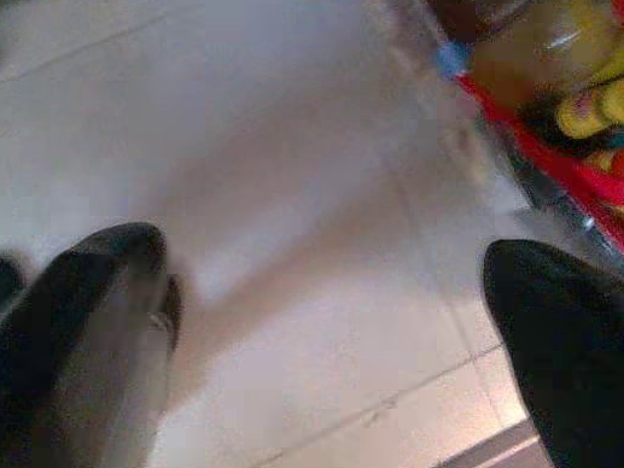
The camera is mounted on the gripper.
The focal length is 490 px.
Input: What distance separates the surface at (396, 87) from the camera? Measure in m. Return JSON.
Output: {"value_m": 0.66}
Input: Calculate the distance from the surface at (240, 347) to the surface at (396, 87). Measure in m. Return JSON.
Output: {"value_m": 0.41}
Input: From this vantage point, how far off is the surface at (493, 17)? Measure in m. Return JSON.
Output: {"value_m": 0.40}
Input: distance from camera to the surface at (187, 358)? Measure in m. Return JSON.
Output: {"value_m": 0.64}
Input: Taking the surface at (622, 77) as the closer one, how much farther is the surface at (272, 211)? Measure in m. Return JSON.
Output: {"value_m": 0.29}
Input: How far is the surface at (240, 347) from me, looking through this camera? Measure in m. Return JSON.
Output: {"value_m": 0.65}
